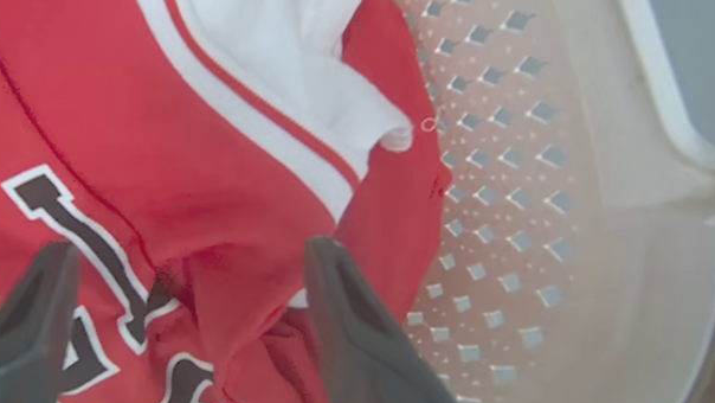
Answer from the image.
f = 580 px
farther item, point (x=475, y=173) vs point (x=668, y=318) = point (x=475, y=173)
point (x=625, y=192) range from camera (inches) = 7.2
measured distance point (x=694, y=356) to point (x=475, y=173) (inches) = 3.7
